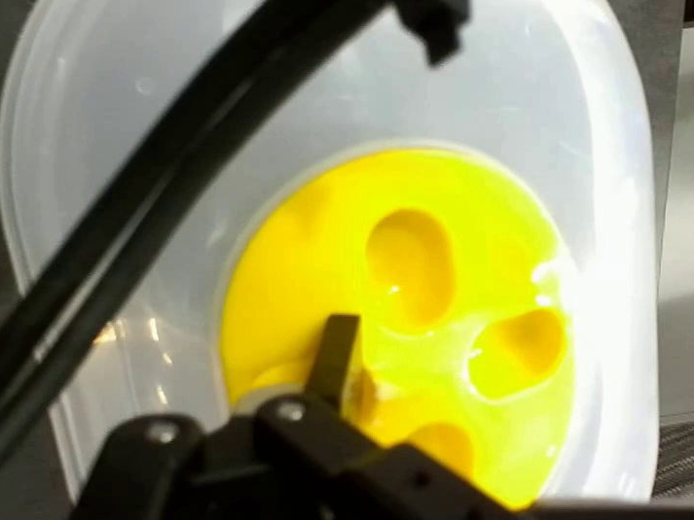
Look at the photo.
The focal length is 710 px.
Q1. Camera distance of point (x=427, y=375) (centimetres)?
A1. 17.6 centimetres

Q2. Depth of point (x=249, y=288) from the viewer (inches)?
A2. 6.6 inches

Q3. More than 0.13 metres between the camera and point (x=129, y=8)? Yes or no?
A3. yes

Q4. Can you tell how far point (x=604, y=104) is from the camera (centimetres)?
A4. 27.5 centimetres

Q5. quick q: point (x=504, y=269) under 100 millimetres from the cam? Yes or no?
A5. no

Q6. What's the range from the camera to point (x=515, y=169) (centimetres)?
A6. 26.9 centimetres

